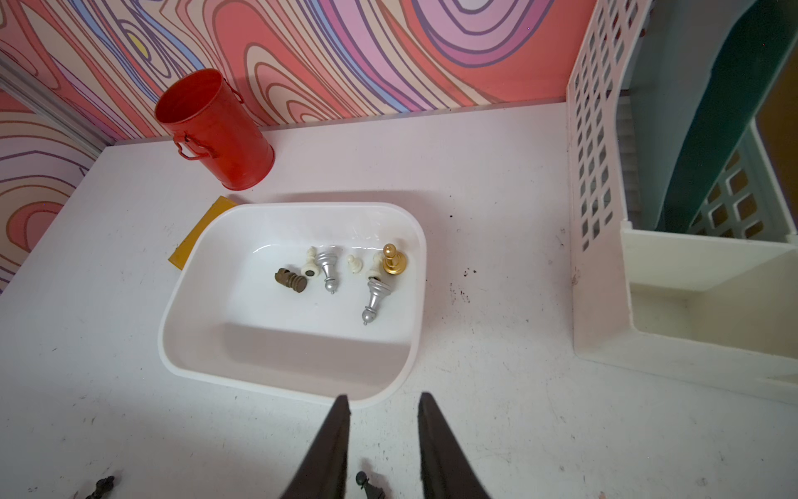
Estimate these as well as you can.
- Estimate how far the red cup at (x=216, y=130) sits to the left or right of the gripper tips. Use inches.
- left 8.4 inches
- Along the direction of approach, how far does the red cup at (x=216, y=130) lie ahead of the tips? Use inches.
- 12.2 inches
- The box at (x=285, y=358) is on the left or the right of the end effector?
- left
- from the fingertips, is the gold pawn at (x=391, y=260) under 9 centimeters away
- no
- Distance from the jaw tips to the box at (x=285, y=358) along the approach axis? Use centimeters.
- 15.0 centimeters
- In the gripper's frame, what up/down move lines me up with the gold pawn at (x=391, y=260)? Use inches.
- down 2.1 inches
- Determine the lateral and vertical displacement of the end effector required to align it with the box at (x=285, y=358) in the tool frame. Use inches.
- left 4.2 inches / down 5.4 inches
